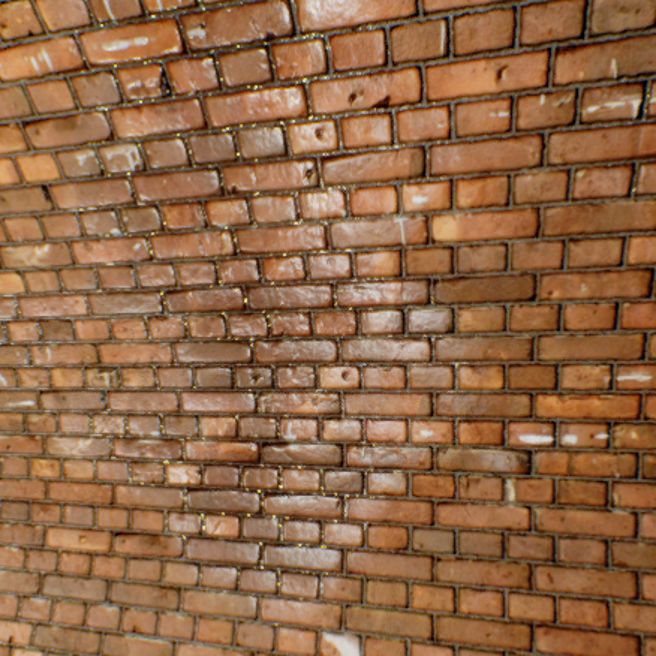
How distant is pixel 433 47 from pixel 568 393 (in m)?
1.03

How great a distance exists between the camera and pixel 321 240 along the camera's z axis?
1543 millimetres

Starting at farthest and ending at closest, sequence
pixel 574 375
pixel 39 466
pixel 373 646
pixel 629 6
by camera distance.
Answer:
pixel 39 466
pixel 373 646
pixel 574 375
pixel 629 6

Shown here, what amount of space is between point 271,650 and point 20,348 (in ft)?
4.92

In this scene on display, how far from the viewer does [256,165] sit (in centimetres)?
151

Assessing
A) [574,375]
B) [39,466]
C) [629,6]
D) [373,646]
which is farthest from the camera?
[39,466]

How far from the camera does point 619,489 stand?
138cm

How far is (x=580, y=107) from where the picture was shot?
1231 mm

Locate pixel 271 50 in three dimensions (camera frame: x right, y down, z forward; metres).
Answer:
(-0.14, -0.72, 1.36)

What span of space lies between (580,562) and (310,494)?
0.91 meters

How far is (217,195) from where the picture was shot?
5.19ft

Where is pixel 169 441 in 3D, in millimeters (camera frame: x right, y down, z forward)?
(-592, 438, 1839)

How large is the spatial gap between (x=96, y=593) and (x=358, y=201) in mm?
1771

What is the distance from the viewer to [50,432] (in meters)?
2.00

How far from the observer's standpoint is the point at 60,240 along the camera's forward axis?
1804 millimetres

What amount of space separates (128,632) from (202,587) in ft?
1.14

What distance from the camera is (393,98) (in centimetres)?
134

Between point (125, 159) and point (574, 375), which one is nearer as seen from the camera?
point (574, 375)

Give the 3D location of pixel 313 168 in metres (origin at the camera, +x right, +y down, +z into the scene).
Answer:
(-0.03, -0.46, 1.47)

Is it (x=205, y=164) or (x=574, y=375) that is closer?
(x=574, y=375)

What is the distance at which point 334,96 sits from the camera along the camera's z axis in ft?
4.51

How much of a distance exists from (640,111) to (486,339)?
0.70m

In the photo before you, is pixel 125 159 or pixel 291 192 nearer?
pixel 291 192
